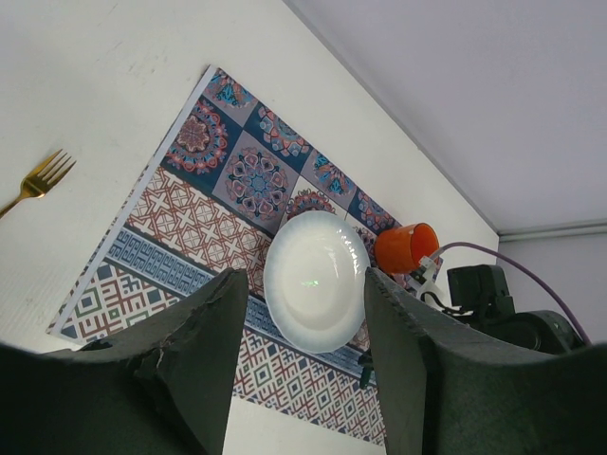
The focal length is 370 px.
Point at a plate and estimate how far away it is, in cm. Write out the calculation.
Position in the image: (317, 263)
Edge pixels: (308, 351), (322, 212)
Apparent size = √((322 − 308)² + (351 − 212)²) = 140 px
Actual size ≈ 20.5 cm
Distance = focal length × actual size ÷ apparent size = 370 × 20.5 ÷ 140 = 54.2 cm
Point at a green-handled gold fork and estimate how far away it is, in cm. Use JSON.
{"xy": [39, 182], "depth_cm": 38.1}
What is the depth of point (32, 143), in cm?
38.3
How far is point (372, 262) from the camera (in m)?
0.68
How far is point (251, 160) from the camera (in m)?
0.55
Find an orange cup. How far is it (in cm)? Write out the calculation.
Position in the image: (401, 246)
Edge pixels: (376, 255), (438, 243)
Apparent size = √((438 − 376)² + (255 − 243)²) = 63 px
Actual size ≈ 11.6 cm
Distance = focal length × actual size ÷ apparent size = 370 × 11.6 ÷ 63 = 68.1 cm
